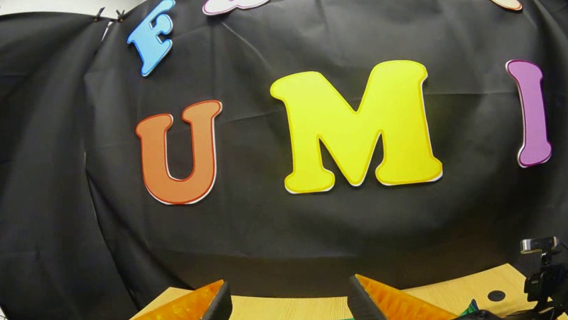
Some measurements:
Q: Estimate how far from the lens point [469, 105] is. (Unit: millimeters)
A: 314 mm
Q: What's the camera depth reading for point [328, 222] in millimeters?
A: 417 mm
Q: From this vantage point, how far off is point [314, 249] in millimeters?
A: 424 mm
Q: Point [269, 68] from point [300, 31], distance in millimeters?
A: 120 mm
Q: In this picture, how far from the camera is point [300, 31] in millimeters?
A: 406 mm
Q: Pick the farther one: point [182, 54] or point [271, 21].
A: point [182, 54]
